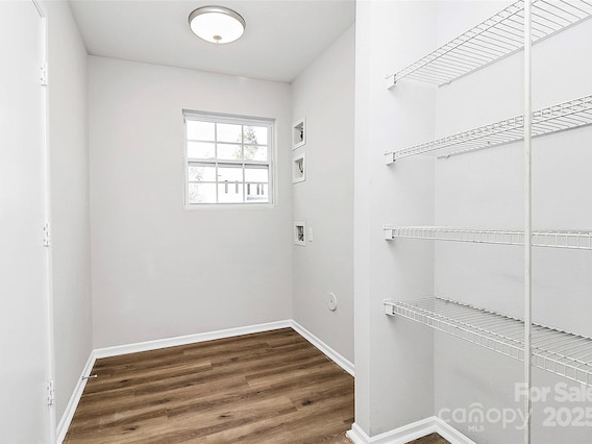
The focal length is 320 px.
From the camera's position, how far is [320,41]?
8.40 ft

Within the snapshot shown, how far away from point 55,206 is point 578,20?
94.8 inches

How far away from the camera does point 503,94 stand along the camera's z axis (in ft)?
4.72

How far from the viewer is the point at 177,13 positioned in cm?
214

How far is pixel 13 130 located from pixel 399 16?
1.78m

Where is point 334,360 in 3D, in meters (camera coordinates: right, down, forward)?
(0.31, 1.11, 2.63)

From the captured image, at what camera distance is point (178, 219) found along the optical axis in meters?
2.97

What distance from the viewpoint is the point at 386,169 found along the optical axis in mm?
1631

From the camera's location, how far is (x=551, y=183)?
1.27 m

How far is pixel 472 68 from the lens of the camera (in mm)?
1584

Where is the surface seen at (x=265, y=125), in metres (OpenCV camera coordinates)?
(-0.32, -1.01, 3.38)

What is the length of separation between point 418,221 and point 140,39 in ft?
7.89

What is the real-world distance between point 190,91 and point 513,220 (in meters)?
2.75

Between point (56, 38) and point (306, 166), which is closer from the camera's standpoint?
point (56, 38)

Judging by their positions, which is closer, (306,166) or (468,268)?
(468,268)

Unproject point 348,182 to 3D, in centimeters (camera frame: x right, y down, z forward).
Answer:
(39, -29, 245)

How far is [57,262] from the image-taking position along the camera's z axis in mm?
1711

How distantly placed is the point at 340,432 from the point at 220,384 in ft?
3.01

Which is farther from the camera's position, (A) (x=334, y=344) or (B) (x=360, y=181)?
(A) (x=334, y=344)

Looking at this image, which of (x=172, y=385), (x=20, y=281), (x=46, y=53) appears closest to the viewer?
(x=20, y=281)

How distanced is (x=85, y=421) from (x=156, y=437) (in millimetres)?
485

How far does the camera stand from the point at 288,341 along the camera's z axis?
119 inches

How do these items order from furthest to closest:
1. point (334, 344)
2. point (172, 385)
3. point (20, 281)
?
point (334, 344), point (172, 385), point (20, 281)
